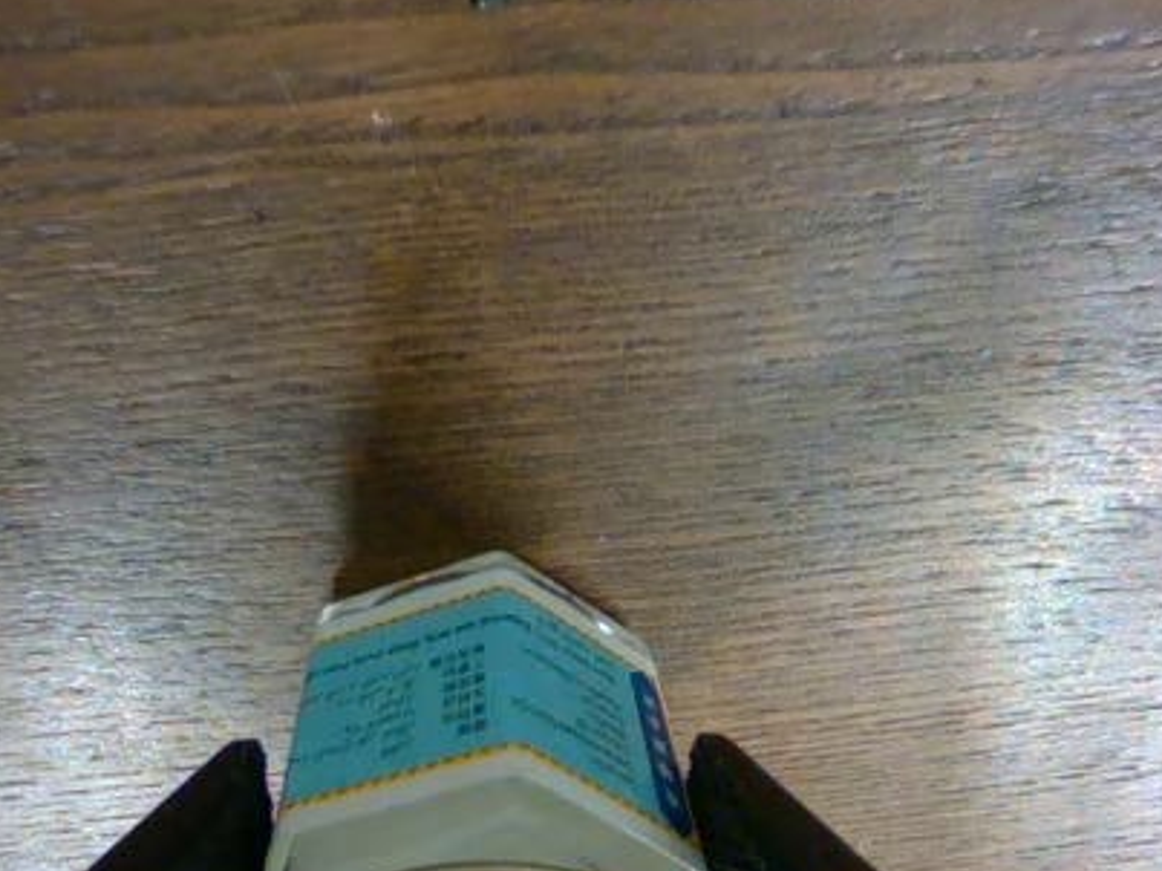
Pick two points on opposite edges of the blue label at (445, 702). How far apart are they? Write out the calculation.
True span ~ 3.6 cm
Opposite edges: (306, 692), (665, 718)
Apparent span = sqrt((665 - 306)**2 + (718 - 692)**2) = 360 px
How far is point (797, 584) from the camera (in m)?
0.113
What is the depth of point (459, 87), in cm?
8.6
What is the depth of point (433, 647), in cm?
9.0
